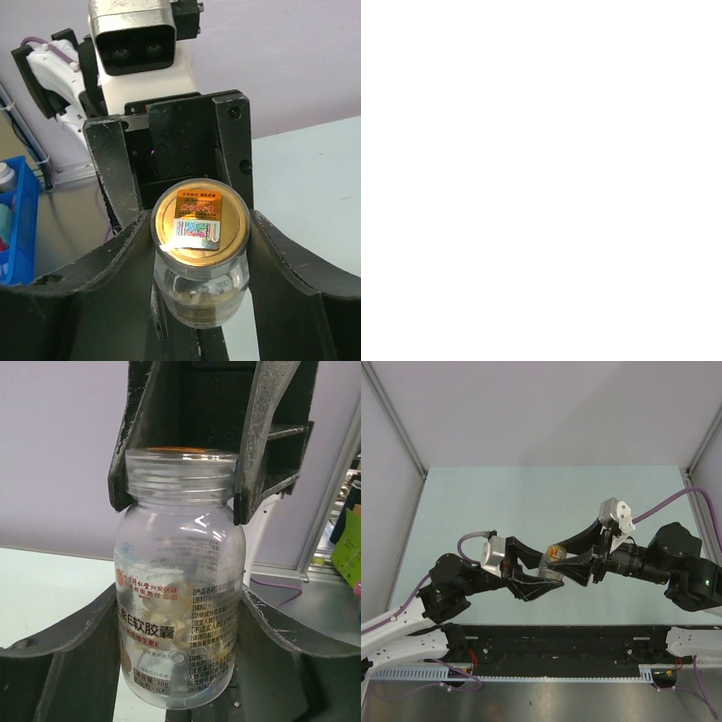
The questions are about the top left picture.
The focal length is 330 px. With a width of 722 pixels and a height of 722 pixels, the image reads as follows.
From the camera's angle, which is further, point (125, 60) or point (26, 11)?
point (26, 11)

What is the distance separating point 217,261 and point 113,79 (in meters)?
0.135

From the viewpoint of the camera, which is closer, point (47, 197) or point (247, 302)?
point (247, 302)

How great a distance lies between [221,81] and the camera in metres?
0.782

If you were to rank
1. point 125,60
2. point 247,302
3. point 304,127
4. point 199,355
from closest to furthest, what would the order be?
point 125,60, point 199,355, point 247,302, point 304,127

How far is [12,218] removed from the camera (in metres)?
0.675

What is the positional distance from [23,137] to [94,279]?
2.600 ft

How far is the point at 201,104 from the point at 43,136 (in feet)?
2.288

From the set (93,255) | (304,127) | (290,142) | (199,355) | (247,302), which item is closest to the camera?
(93,255)

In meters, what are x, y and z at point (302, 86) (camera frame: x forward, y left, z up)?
(0.819, -0.308, 0.239)

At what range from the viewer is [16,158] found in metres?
0.807

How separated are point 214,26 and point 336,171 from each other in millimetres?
415

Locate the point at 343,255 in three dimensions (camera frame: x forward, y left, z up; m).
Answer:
(0.594, -0.302, -0.139)

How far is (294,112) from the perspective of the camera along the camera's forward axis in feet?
2.870

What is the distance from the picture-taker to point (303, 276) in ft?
0.244

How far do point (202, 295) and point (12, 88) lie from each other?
71.9cm

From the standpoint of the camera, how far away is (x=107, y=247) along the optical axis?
10.1 centimetres

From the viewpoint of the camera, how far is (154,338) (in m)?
0.554

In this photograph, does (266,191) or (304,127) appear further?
(304,127)

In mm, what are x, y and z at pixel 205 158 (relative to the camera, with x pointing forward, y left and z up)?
(219, -16, 15)

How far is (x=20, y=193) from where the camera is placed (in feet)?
2.387

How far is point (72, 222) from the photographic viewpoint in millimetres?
779

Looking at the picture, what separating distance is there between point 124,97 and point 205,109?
0.168ft
